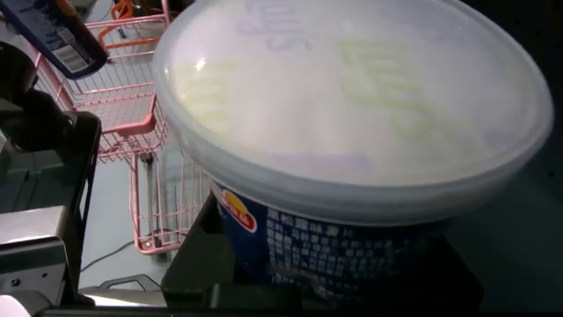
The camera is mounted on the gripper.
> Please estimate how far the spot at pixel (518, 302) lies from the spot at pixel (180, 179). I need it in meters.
1.241 m
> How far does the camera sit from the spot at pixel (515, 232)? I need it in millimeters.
258 mm
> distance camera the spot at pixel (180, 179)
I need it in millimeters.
1291 mm
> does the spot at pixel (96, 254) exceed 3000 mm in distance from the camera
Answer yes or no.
No
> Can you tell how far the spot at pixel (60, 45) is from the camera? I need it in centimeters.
32.8 cm
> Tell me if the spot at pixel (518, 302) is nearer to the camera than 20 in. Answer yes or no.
Yes
